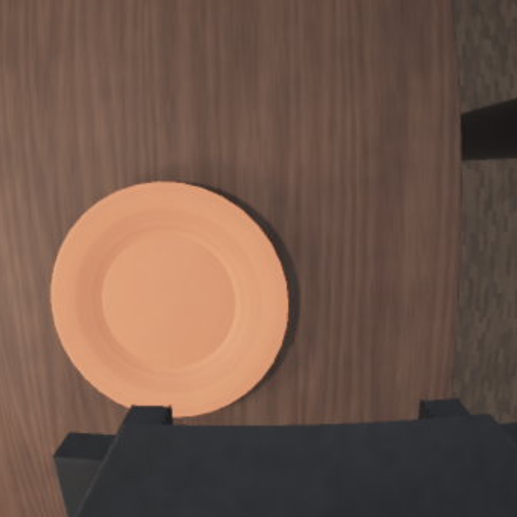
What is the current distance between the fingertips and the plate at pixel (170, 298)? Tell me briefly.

Straight-line range from the fingertips to the plate: 28.6cm.

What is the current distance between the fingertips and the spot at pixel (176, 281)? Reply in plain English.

Straight-line range from the fingertips to the spot at pixel (176, 281): 28.4cm.

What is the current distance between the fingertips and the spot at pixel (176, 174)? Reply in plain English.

Straight-line range from the fingertips to the spot at pixel (176, 174): 29.9cm.

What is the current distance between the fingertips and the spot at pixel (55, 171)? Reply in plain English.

Straight-line range from the fingertips to the spot at pixel (55, 171): 35.0cm.

